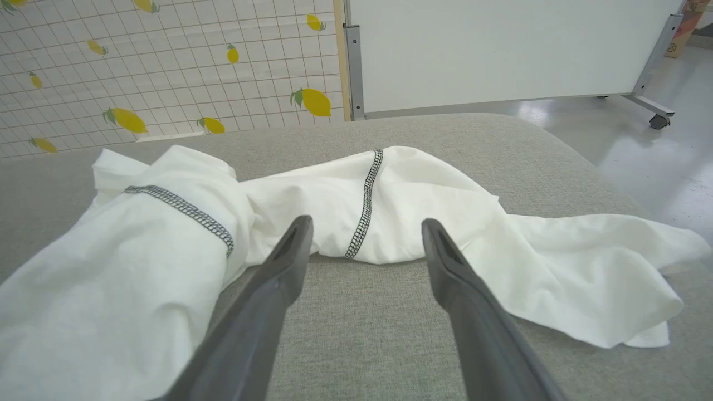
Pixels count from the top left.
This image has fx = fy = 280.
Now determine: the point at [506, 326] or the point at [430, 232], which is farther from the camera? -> The point at [430, 232] is more distant.
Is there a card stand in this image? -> Nope
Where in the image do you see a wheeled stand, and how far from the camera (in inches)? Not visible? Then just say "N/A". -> [657, 119], 37.9 inches
